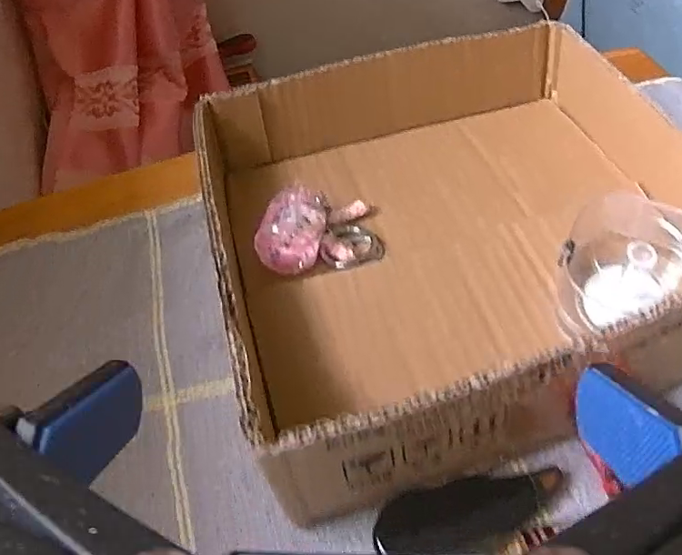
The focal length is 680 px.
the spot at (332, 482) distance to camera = 26.0 centimeters
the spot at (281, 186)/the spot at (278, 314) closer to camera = The spot at (278, 314)
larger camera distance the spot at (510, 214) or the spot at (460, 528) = The spot at (510, 214)
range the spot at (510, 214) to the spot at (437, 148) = 7.9 centimeters
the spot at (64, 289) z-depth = 39.4 centimeters
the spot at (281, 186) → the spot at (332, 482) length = 21.9 centimeters
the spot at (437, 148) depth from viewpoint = 43.9 centimeters
